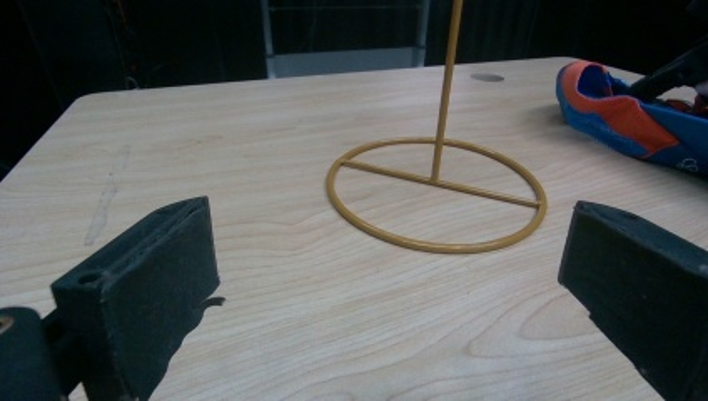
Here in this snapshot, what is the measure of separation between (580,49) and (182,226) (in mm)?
1648

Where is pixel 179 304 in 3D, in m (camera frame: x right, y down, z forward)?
(-0.036, 0.021, 0.075)

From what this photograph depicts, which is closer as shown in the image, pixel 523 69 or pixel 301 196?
pixel 301 196

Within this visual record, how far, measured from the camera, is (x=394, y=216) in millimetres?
243

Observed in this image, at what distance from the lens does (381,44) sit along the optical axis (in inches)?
75.97

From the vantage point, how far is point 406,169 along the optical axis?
0.979 feet

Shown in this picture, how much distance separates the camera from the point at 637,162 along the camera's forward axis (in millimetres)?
316

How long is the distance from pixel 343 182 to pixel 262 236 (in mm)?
81

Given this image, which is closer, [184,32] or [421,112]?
[421,112]

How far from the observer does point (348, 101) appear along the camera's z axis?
0.449m

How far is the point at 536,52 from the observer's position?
4.902 ft

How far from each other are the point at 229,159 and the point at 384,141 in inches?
5.51

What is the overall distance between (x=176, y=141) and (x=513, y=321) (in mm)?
322

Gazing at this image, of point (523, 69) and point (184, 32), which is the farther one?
point (184, 32)

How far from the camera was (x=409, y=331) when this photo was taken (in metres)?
0.168

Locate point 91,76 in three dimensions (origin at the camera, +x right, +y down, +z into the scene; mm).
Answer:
(-876, -416, 1196)

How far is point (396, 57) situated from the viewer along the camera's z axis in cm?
187.3
